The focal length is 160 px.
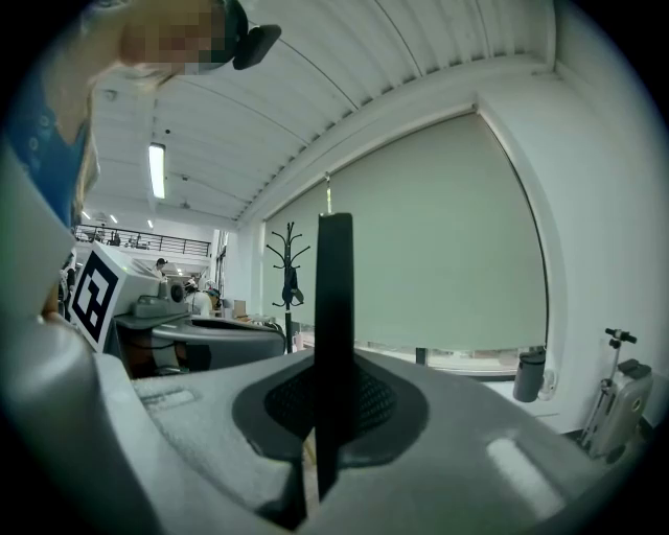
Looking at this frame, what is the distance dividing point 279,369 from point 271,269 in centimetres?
285.7

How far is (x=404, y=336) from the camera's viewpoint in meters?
1.178

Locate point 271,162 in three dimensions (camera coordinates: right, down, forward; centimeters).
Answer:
(-98.0, -161.0, 204.0)

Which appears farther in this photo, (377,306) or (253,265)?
(253,265)

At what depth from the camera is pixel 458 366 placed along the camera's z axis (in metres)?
1.015

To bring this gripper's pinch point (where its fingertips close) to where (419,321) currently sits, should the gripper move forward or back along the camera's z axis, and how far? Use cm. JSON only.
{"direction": "forward", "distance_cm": 101.2}

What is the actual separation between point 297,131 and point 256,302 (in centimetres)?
290.1

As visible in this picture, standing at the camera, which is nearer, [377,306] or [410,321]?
[410,321]

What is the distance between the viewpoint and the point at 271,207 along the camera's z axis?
2.659m

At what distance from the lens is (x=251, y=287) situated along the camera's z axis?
2.824 meters

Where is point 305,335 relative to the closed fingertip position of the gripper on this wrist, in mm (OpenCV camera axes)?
(-444, 976, 2143)

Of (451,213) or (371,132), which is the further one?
(371,132)

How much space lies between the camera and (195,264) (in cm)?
655.1

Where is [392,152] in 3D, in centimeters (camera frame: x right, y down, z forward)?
(59.9, -122.3, 138.7)

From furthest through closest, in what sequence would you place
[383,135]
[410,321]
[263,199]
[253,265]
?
[253,265] → [263,199] → [383,135] → [410,321]

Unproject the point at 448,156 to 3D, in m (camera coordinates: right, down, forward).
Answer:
(0.992, -0.980, 1.029)

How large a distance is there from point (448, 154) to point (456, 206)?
525mm

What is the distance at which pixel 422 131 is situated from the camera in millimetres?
1173

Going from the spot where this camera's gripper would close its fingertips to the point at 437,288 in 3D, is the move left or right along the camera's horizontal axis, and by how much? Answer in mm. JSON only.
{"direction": "right", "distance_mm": 776}

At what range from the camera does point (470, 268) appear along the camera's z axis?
0.923 m

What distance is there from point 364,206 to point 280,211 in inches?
69.73

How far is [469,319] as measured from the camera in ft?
2.904

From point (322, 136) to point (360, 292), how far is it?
196.0 centimetres

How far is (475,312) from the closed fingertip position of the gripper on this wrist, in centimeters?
127.0

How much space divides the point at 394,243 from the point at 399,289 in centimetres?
40.2

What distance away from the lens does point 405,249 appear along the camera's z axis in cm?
125.9

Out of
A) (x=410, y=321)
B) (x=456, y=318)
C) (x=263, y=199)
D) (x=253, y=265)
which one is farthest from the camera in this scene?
(x=253, y=265)
